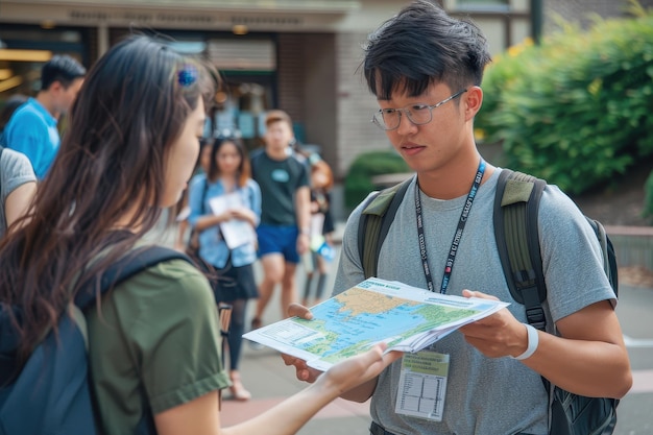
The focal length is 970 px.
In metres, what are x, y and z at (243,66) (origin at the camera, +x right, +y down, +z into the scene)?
(-1.61, -2.93, 18.72)

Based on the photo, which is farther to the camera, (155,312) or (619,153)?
(619,153)

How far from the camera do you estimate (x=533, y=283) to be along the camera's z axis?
7.77 ft

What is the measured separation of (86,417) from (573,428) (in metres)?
1.28

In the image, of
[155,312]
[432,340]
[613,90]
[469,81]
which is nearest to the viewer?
[155,312]

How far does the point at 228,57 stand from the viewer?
18.6 meters

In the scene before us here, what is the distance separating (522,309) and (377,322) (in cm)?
39

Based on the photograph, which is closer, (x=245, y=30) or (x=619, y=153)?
(x=619, y=153)

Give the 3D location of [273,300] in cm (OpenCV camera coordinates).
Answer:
(-58, 91, 1055)

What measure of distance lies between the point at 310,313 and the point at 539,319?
22.3 inches

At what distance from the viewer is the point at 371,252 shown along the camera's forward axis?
106 inches

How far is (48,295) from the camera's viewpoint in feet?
5.64

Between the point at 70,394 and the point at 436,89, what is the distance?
4.22 feet

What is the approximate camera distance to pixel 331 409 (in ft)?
20.7

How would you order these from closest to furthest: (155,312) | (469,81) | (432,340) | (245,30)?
1. (155,312)
2. (432,340)
3. (469,81)
4. (245,30)

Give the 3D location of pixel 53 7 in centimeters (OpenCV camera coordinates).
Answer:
(-461, -354, 1630)

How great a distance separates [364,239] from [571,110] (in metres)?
11.0

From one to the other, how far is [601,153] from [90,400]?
11892 millimetres

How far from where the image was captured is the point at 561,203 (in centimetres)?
240

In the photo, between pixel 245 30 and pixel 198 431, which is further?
pixel 245 30

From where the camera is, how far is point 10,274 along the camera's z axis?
182 cm

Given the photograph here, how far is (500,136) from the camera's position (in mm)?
14539

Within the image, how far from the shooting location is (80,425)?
1686mm
